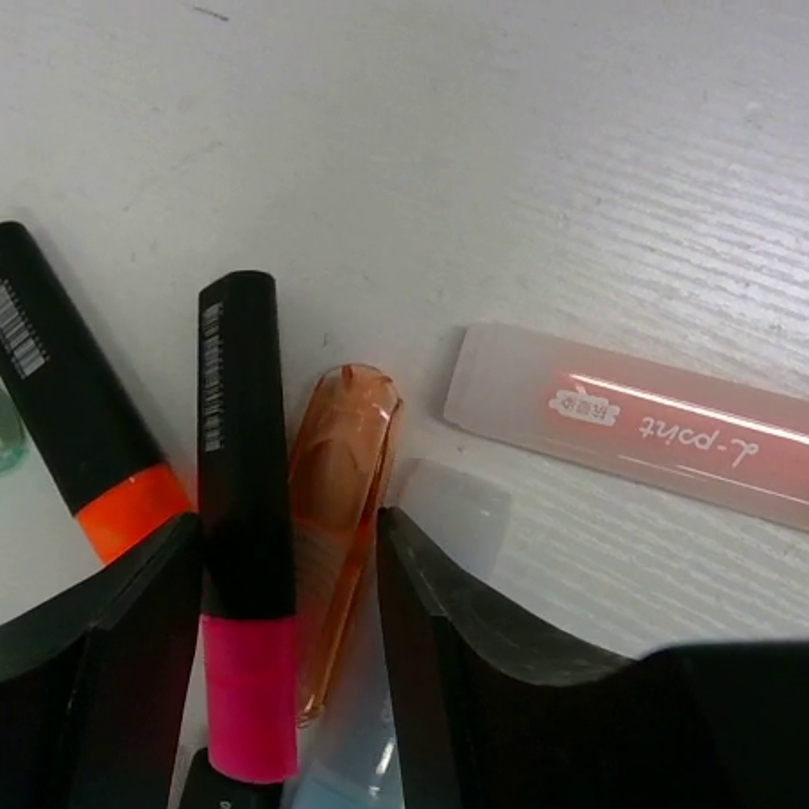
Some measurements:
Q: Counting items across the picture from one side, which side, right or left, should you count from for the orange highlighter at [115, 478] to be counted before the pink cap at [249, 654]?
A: left
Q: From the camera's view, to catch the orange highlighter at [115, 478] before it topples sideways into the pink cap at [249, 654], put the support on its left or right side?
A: right
